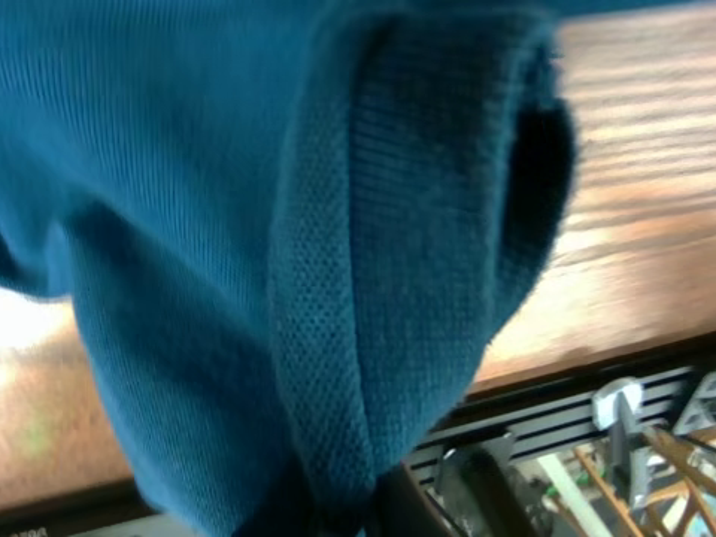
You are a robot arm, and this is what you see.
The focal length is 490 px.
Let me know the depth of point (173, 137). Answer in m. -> I'd estimate 0.139 m.
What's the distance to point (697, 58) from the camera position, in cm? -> Roughly 19.2 cm.
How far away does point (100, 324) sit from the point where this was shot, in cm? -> The camera is 14.3 cm from point (100, 324).
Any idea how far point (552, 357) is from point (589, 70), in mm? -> Best guess: 164 mm.
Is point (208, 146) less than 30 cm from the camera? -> Yes
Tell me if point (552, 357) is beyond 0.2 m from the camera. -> Yes
